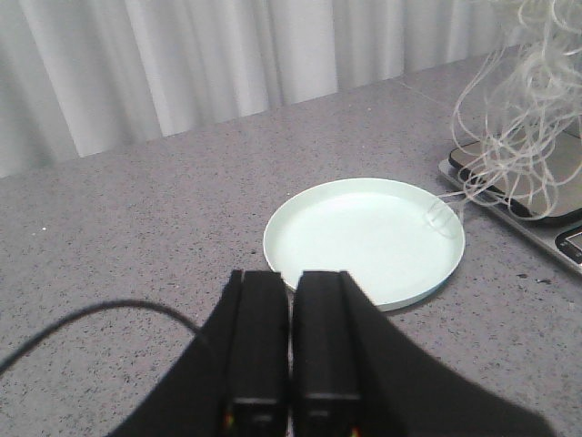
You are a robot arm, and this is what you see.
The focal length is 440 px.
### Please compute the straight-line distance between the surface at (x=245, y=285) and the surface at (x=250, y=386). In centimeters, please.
It's about 3.0 cm.

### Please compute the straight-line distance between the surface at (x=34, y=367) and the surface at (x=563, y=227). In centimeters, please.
It's about 45.4 cm.

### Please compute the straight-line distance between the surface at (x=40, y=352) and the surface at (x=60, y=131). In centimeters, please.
It's about 40.6 cm.

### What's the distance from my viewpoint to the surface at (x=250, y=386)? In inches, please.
Around 3.0 in.

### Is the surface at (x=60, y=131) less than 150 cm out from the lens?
Yes

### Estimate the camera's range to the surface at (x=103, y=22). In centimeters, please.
It's about 63.3 cm away.

